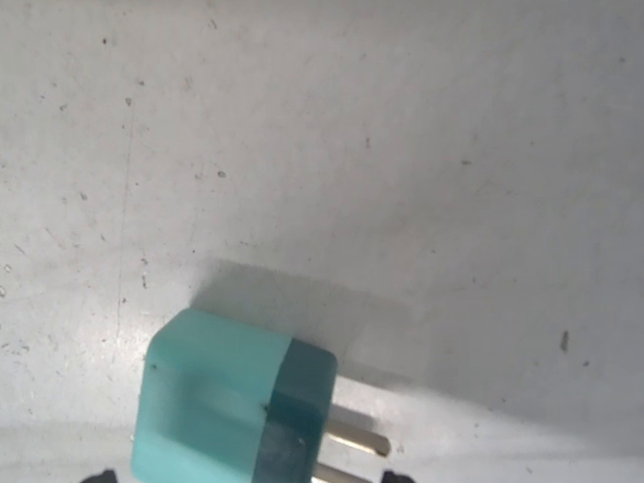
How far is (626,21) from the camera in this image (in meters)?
0.103

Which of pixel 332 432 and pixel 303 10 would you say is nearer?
pixel 303 10

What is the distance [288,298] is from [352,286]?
17 mm

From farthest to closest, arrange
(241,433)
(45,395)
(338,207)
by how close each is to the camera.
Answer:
(45,395) > (338,207) > (241,433)

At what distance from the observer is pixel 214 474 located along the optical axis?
9.7 centimetres

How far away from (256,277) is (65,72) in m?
0.073

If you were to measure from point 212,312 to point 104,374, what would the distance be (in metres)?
0.043

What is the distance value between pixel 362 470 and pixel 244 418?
0.168 feet

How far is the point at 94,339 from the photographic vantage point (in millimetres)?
130

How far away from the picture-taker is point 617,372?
11.8 cm

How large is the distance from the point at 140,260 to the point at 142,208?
0.014 metres

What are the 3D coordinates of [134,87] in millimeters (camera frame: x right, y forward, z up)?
(-50, 113, 38)

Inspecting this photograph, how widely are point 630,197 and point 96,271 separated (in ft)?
0.437

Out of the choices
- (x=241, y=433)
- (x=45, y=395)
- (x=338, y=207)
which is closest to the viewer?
(x=241, y=433)

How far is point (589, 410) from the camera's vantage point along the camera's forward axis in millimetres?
121

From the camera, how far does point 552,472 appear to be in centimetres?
12.5

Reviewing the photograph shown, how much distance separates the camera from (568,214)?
0.367 feet

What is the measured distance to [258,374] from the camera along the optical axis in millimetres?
98

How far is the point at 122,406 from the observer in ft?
0.439

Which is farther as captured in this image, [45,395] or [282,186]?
[45,395]

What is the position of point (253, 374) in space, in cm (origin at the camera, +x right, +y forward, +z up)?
(-1.6, 9.8, -2.7)

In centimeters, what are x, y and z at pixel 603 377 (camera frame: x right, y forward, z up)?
(6.4, 11.9, -3.0)
